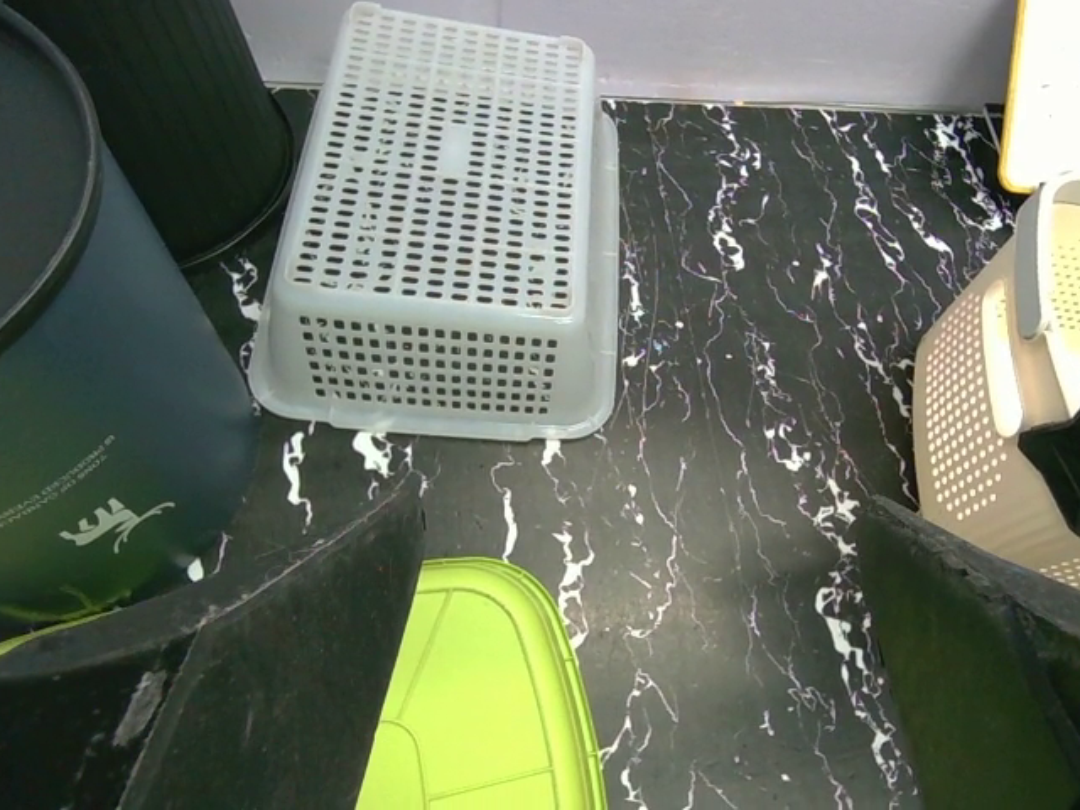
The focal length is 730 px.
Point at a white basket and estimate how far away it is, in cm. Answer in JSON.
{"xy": [437, 328], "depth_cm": 46.2}
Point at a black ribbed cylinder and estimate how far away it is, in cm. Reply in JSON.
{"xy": [189, 117], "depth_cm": 46.5}
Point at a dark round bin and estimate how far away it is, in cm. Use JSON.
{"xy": [100, 431], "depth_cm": 31.7}
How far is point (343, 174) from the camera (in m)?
0.485
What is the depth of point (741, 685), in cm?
49.6
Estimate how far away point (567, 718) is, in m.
0.397
